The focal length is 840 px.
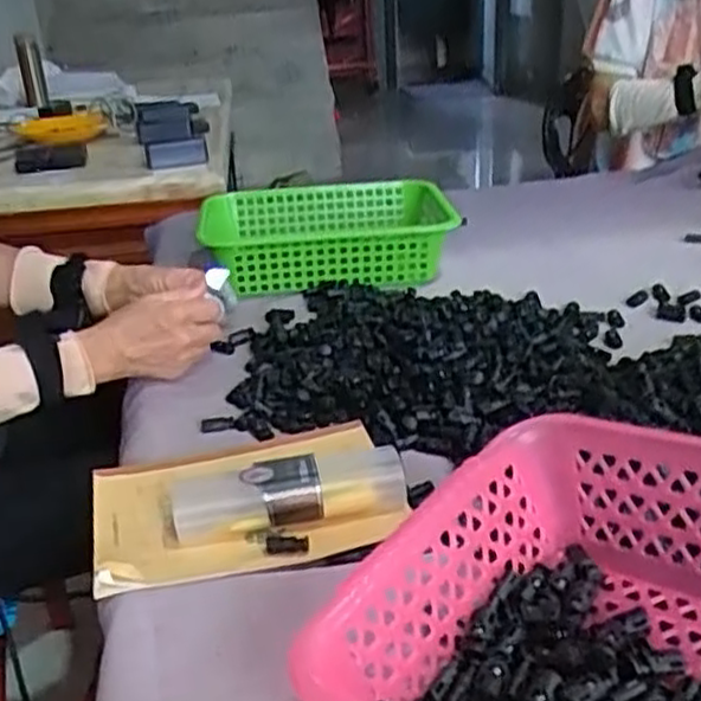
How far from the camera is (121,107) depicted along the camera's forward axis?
8.230ft

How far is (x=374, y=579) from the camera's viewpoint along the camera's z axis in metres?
0.398

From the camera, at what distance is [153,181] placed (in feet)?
5.838

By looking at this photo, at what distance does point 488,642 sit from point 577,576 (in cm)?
6.6

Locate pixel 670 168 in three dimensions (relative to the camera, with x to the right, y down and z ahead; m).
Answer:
(0.508, -0.289, 1.347)

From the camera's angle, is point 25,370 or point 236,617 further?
point 25,370

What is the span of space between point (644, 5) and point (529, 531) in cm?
110.5

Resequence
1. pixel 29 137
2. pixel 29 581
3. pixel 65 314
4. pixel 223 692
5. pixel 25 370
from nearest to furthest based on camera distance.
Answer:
1. pixel 223 692
2. pixel 25 370
3. pixel 29 581
4. pixel 65 314
5. pixel 29 137

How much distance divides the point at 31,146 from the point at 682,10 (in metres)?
1.494

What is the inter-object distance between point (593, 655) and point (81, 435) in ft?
1.788

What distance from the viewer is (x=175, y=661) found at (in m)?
0.449

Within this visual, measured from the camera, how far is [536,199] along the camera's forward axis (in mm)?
1345

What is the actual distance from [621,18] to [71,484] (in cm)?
105.7

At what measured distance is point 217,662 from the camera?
44.7 centimetres

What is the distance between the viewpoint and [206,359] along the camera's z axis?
33.00 inches

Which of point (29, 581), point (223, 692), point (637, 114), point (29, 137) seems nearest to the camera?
point (223, 692)

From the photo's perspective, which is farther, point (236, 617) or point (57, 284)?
point (57, 284)

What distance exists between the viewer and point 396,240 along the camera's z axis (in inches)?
37.30

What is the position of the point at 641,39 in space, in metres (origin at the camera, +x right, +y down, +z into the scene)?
(0.451, -0.483, 1.318)

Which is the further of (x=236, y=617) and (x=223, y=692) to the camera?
(x=236, y=617)

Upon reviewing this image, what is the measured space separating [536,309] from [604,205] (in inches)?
20.46

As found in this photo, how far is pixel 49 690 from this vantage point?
45.47 inches

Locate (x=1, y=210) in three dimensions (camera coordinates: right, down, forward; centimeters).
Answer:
(-73.3, -29.5, 175.3)
